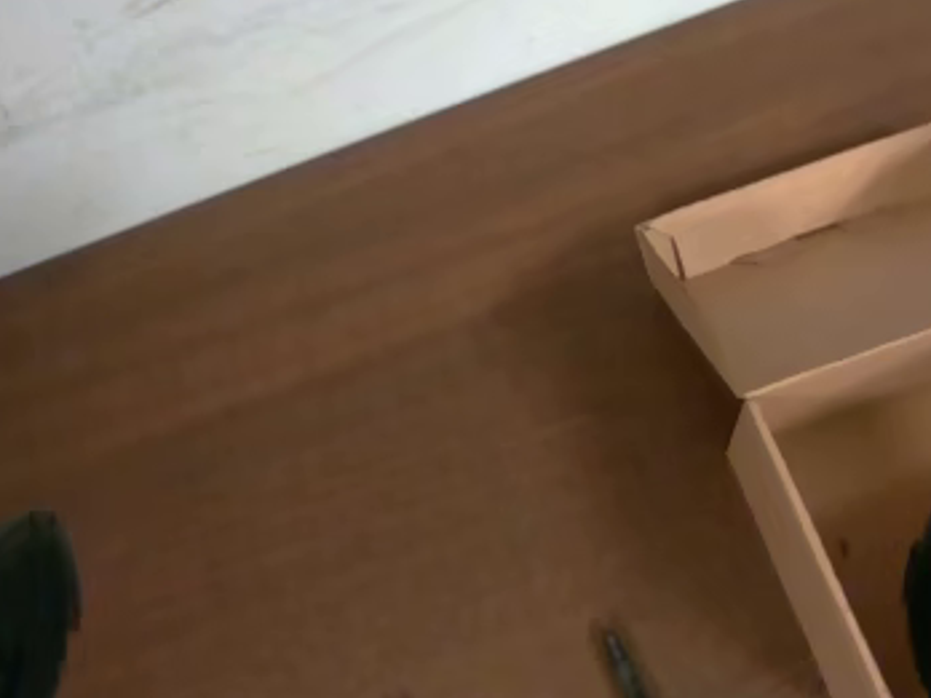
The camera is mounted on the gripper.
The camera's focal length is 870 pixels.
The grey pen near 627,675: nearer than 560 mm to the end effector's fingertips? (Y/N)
Y

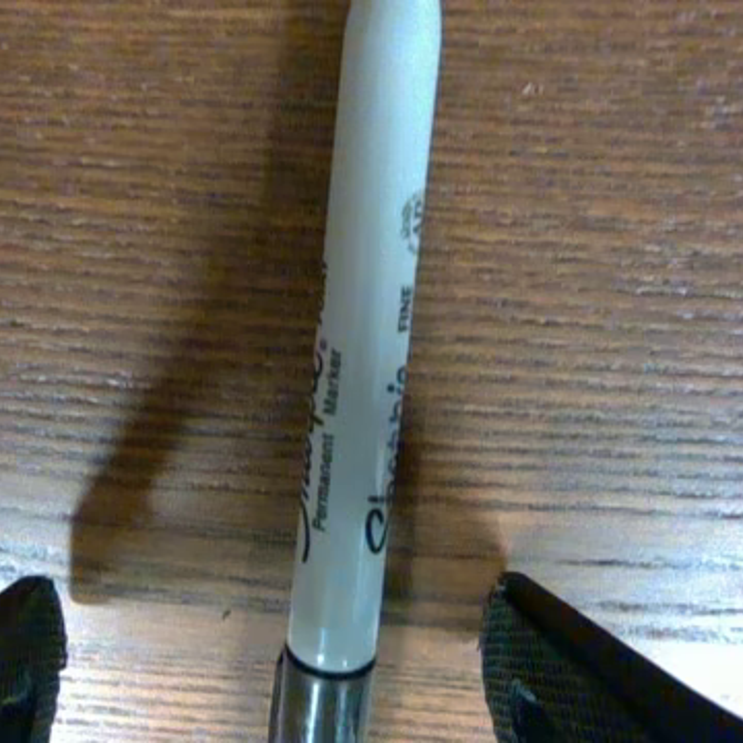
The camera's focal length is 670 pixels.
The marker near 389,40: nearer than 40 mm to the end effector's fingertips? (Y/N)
N

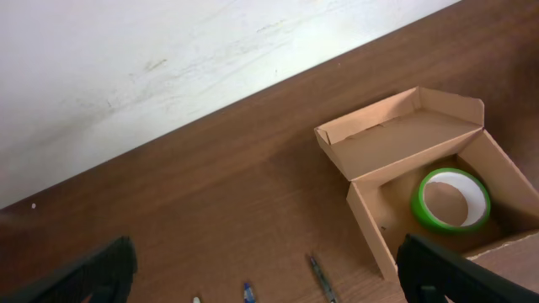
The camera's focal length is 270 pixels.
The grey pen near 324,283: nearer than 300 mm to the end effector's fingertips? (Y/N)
N

